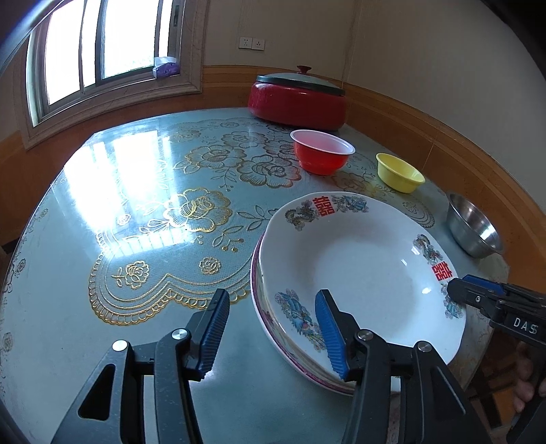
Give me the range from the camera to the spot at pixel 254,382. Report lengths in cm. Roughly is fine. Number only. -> 13
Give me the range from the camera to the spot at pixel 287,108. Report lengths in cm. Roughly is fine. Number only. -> 50
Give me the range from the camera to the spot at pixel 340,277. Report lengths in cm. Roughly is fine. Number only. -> 18
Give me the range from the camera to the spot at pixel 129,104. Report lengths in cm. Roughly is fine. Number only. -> 85
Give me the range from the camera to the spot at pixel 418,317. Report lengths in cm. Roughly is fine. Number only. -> 15
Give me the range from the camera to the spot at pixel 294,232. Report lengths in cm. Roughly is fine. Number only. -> 18
